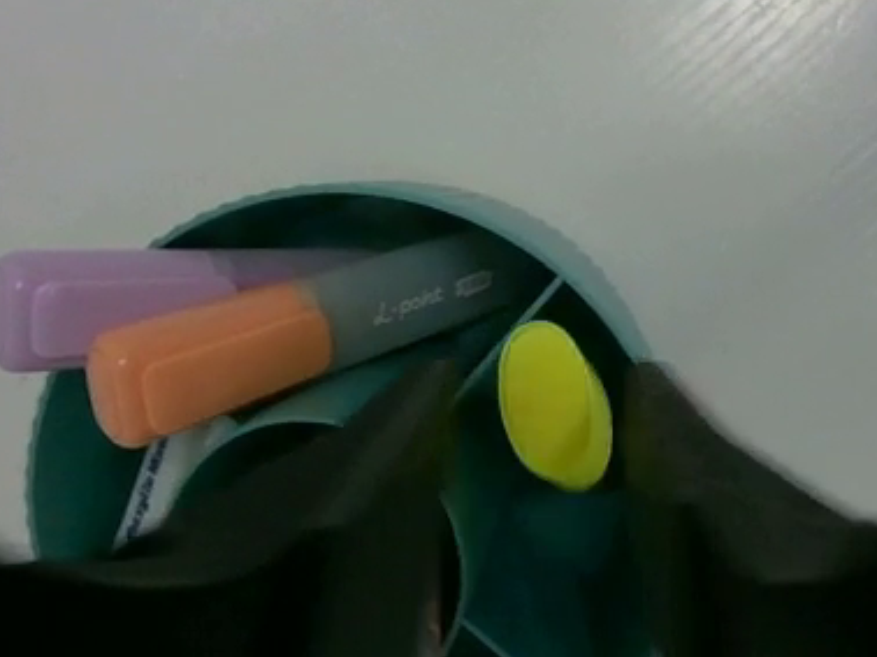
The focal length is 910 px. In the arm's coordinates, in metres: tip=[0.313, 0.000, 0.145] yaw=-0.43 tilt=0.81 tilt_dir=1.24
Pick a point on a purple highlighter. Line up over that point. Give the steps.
Purple highlighter: at (80, 309)
Where the gripper would land: (549, 359)
Error right in the picture ≈ -0.083 m
Error up in the picture ≈ 0.011 m
Picture right, in the arm's axes = (cos(yaw), sin(yaw)) = (cos(-0.43), sin(-0.43)) = (0.909, -0.417)
Picture up, in the arm's axes = (-sin(yaw), cos(yaw)) = (0.417, 0.909)
Move = error right · picture right + error up · picture up = -0.083 · (0.909, -0.417) + 0.011 · (0.417, 0.909) = (-0.071, 0.045) m
Target = tip + move = (0.313, 0.000) + (-0.071, 0.045) = (0.242, 0.045) m
Length of the move = √((-0.071)² + 0.045²) = 0.084 m
Lined up before the move (within 0.02 m)? 0.084 ≥ 0.02, so no
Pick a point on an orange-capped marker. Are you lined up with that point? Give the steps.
Orange-capped marker: at (207, 365)
Where the gripper would land: (549, 359)
Error right in the picture ≈ -0.062 m
Error up in the picture ≈ 0.000 m
Picture right, in the arm's axes = (cos(yaw), sin(yaw)) = (cos(-0.43), sin(-0.43)) = (0.909, -0.417)
Picture up, in the arm's axes = (-sin(yaw), cos(yaw)) = (0.417, 0.909)
Move = error right · picture right + error up · picture up = -0.062 · (0.909, -0.417) + 0.000 · (0.417, 0.909) = (-0.056, 0.026) m
Target = tip + move = (0.313, 0.000) + (-0.056, 0.026) = (0.257, 0.026) m
Length of the move = √((-0.056)² + 0.026²) = 0.062 m
Lined up (within 0.02 m)? 0.062 ≥ 0.02, so no
